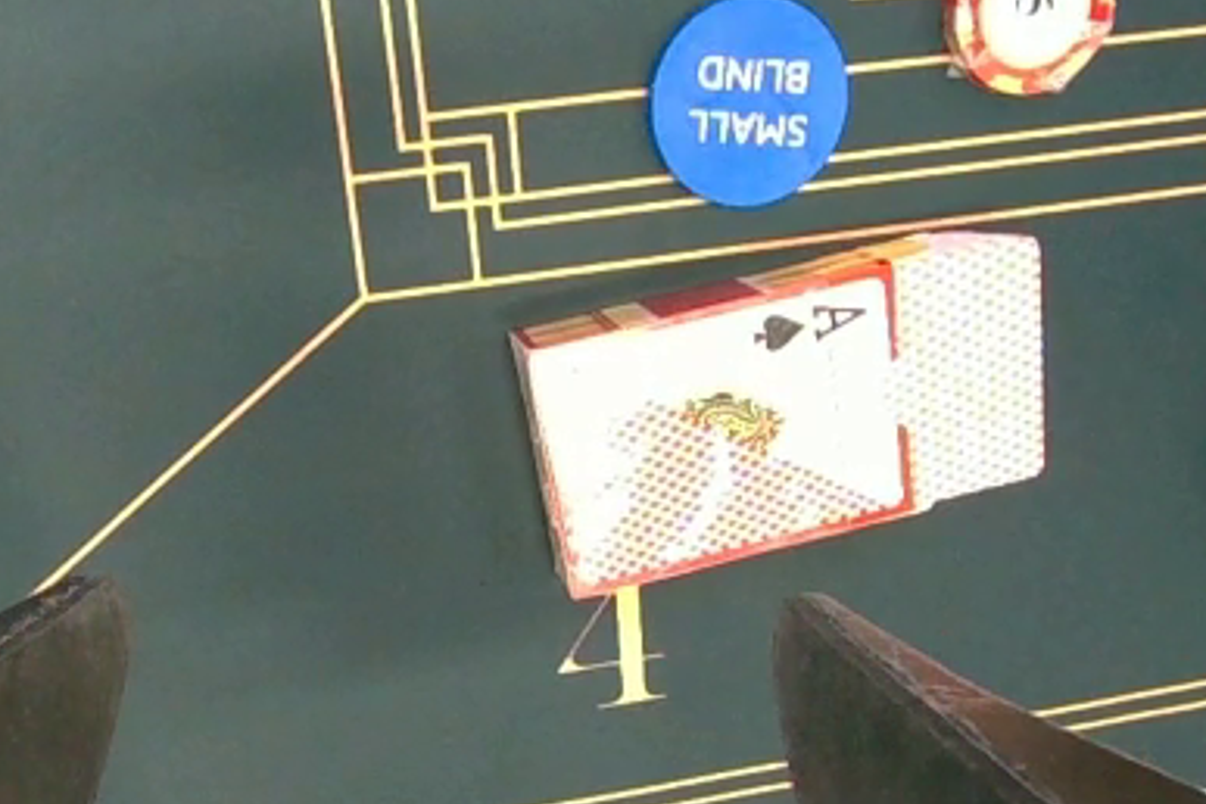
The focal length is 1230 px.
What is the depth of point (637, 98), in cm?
28.7
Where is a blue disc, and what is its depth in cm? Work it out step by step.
Position in the image: (752, 73)
Endpoints: (649, 99), (846, 99)
Apparent size = 846 - 649 = 197 px
Physical size ≈ 4.8 cm
Depth = focal length · physical size / apparent size = 1230 · 4.8 / 197 = 30.0 cm
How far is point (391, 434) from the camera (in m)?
0.303
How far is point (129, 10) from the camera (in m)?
0.263
